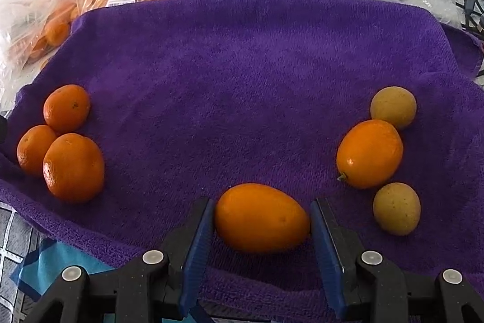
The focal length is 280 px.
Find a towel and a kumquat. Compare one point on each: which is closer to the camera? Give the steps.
Towel: at (257, 60), depth ≈ 20.4 cm
Kumquat: at (263, 217), depth ≈ 10.7 cm
Compare the depths: 10.7 < 20.4
Answer: kumquat
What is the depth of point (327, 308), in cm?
8.1
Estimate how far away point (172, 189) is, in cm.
14.9
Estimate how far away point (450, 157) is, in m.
0.124
